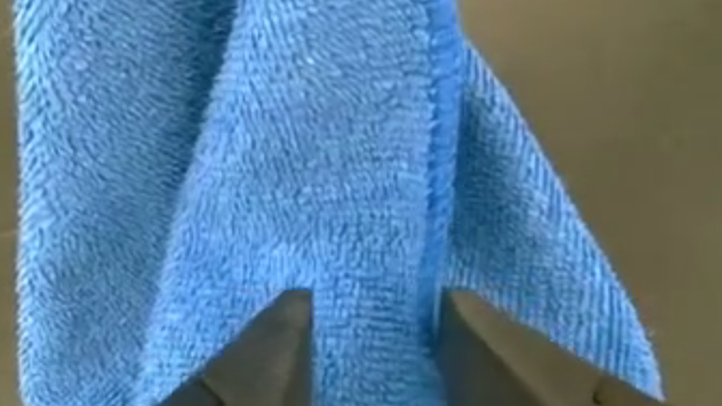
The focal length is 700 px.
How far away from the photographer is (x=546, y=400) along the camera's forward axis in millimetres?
70

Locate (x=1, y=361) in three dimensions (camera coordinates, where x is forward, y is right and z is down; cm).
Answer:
(17.0, -9.1, 4.0)

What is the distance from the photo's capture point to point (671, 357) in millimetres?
169

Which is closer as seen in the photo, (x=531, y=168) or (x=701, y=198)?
(x=531, y=168)

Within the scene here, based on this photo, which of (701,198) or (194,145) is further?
(701,198)

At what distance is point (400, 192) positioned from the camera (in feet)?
0.383

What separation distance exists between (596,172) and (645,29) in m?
0.052

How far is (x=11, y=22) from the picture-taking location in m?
0.216

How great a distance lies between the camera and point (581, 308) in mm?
130

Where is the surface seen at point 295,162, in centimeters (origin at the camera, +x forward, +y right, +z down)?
(11.8, -1.1, -0.7)

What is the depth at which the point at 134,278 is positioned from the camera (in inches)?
5.24

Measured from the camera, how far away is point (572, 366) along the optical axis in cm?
7.9

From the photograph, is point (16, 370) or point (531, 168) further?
point (16, 370)

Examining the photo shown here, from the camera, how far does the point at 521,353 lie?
82 mm

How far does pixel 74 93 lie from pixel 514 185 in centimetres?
8.2

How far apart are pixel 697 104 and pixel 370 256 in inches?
5.02

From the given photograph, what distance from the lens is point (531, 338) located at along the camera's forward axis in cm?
8.8

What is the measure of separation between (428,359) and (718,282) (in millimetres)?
97

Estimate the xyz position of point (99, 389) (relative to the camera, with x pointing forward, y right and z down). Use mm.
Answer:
(134, -52, 37)

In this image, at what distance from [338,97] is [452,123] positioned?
0.063ft
